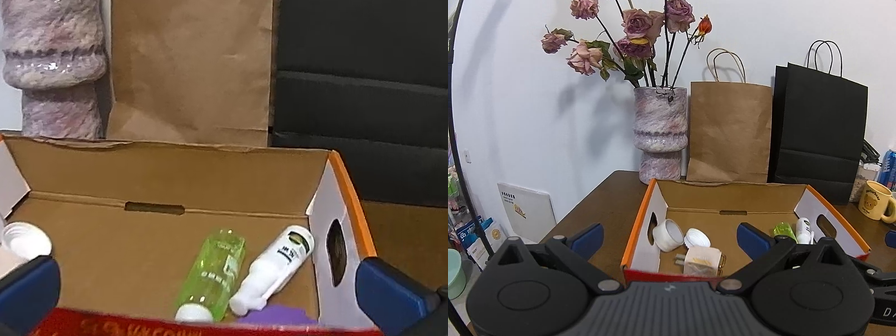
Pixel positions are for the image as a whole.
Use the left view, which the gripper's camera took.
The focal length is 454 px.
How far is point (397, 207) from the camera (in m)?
0.443
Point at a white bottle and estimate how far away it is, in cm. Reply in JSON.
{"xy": [276, 267], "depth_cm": 30.6}
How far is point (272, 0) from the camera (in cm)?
49.0
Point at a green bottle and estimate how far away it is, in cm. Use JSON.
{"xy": [216, 271], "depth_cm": 29.9}
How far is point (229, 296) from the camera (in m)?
0.284
